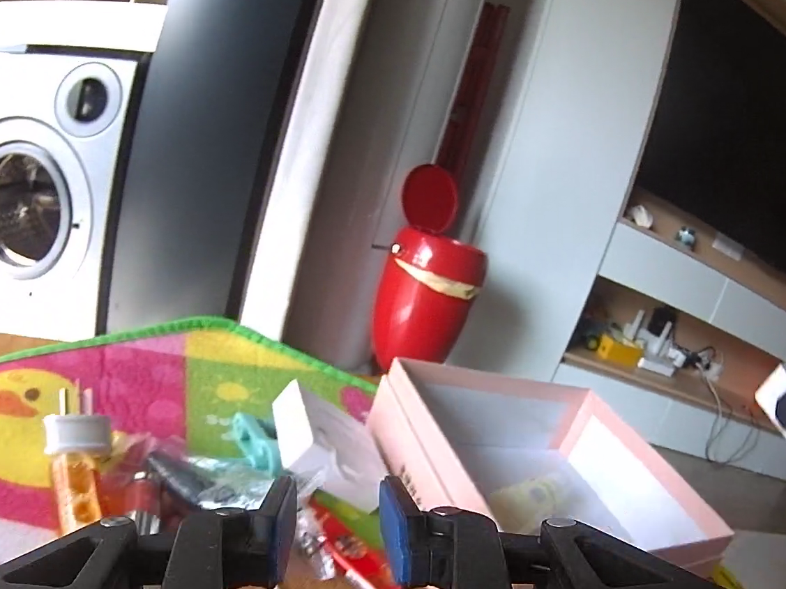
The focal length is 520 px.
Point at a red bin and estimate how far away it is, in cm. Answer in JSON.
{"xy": [432, 277], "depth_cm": 120.1}
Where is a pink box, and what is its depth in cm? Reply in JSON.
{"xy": [506, 431], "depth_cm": 41.0}
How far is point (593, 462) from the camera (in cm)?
40.5
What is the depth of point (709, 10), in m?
1.19
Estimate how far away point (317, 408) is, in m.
0.32
